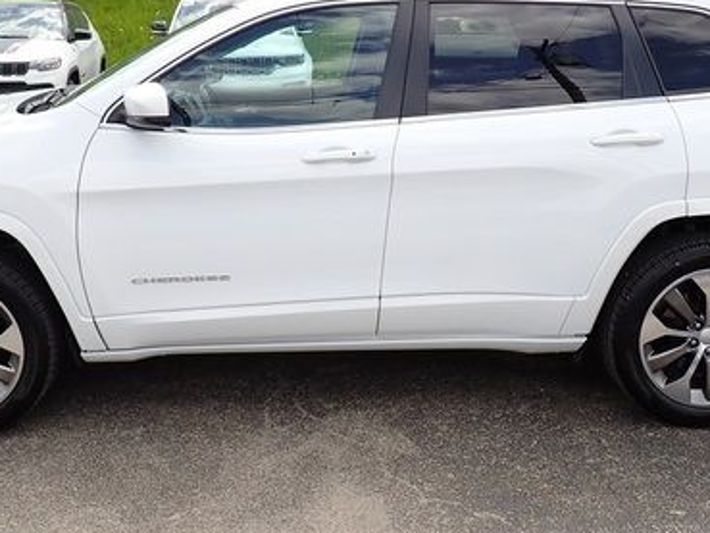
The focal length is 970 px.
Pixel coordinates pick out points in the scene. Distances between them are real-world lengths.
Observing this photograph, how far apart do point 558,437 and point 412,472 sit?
2.19ft

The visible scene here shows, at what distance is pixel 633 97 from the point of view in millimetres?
3810

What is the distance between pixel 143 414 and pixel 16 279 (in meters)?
0.81

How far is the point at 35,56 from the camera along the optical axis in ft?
38.0

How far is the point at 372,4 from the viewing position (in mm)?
3815

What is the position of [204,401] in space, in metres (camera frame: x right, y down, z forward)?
(-0.65, 0.58, 4.25)

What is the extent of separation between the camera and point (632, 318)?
3886mm

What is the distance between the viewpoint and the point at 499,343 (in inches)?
155

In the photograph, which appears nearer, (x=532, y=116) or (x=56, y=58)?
(x=532, y=116)

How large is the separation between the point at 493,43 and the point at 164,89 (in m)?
1.31

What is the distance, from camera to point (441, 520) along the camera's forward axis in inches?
133

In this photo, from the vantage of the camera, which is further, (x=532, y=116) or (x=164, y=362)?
(x=164, y=362)

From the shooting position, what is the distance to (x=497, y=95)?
3.79m

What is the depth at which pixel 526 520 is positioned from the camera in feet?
11.1

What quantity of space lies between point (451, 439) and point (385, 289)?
0.67 meters

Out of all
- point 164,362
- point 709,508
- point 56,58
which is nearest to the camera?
point 709,508

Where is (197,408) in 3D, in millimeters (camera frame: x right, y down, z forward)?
(-670, 601, 4172)

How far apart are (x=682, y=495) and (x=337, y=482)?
1222mm

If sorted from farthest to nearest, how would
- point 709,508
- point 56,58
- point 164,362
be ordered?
point 56,58 → point 164,362 → point 709,508

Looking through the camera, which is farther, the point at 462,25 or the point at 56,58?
the point at 56,58

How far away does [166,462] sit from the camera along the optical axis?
3.73 meters

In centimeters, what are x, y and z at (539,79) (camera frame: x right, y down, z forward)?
(73, -74, 382)

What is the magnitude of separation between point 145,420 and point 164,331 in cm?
50
